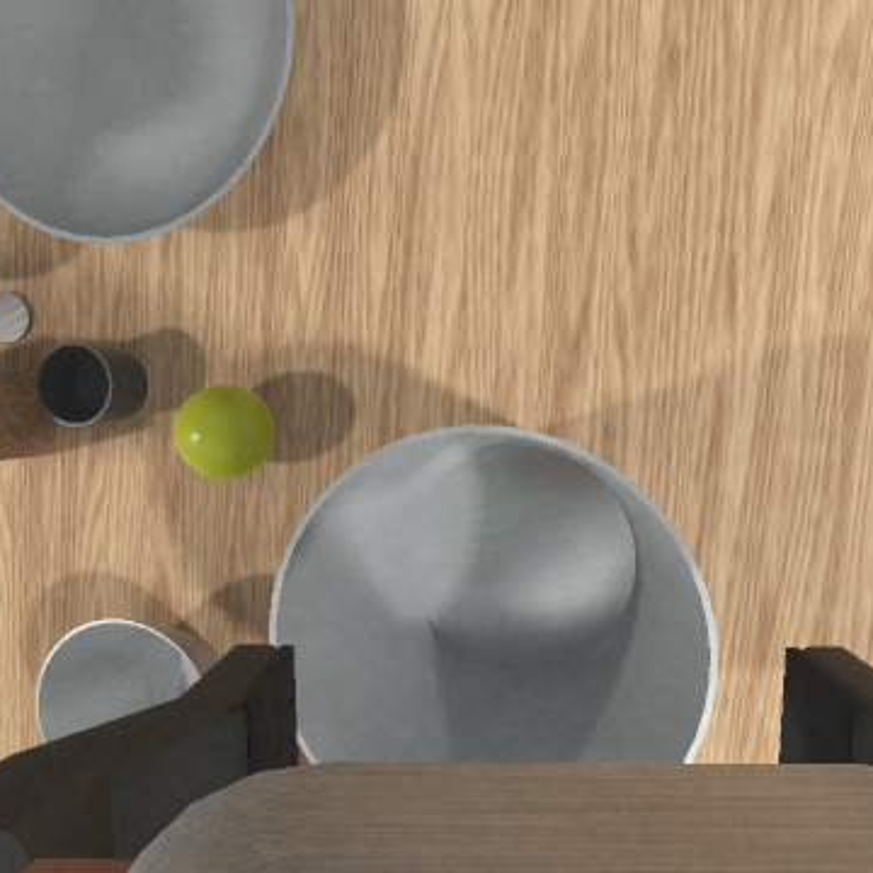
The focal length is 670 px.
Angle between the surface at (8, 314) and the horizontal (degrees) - 0°
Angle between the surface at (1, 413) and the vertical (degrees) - 0°
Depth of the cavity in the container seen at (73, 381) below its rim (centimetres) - 2.2 cm
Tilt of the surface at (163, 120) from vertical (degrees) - 90°
